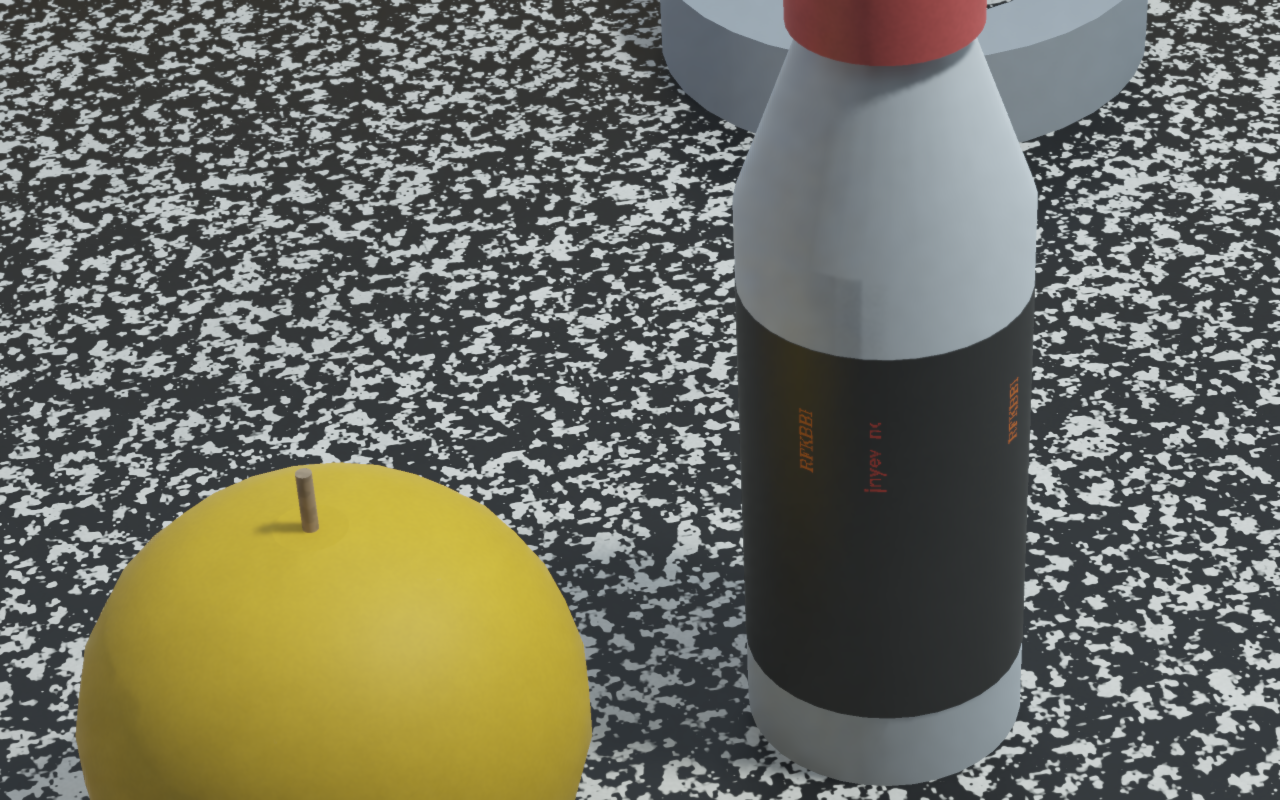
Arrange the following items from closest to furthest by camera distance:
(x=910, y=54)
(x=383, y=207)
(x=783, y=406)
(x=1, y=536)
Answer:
(x=910, y=54)
(x=783, y=406)
(x=1, y=536)
(x=383, y=207)

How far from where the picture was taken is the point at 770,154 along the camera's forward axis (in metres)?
0.46

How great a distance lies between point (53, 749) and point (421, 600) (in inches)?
4.36

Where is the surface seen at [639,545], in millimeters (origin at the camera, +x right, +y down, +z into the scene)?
(0, 27, 568)

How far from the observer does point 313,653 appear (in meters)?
0.44

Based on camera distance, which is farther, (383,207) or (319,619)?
(383,207)

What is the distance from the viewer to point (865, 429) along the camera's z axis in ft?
1.54

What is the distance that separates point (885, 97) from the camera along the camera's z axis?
446mm

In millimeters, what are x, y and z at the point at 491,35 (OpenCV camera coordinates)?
(-35, -87, 730)

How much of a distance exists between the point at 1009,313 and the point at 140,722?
0.14 metres

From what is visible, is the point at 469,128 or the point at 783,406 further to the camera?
the point at 469,128

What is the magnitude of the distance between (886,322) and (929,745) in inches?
3.38

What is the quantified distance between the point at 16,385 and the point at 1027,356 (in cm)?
23.4

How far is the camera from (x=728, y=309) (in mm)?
630

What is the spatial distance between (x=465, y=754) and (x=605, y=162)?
258mm

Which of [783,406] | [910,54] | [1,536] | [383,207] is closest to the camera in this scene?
[910,54]

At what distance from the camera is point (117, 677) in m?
0.45

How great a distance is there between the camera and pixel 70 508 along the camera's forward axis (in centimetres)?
58.5

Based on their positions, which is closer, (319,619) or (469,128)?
(319,619)

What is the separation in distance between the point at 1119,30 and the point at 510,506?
197mm

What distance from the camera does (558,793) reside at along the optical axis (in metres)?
0.46

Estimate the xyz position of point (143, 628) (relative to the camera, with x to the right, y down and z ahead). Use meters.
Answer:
(-0.073, 0.034, 0.453)

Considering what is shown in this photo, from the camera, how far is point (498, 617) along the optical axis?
454 mm
